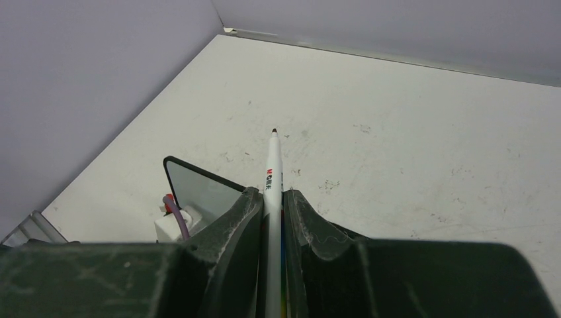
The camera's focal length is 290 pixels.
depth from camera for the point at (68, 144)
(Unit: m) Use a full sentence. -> The point at (68, 144) appears at a camera distance of 0.696 meters.
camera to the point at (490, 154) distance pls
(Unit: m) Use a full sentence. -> The camera is separated from the point at (490, 154) by 0.471 meters.
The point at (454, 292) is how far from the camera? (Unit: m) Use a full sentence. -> The estimated depth of the point at (454, 292) from the camera is 0.029 meters.
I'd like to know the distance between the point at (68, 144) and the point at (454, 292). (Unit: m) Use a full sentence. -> The distance from the point at (68, 144) to the point at (454, 292) is 0.854 meters.
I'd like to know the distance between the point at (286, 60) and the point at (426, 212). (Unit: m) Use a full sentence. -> The distance separating the point at (286, 60) and the point at (426, 212) is roughly 0.508 meters.
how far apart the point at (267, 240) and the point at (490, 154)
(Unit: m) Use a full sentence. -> Going straight from the point at (267, 240) to the point at (490, 154) covers 0.507 meters.
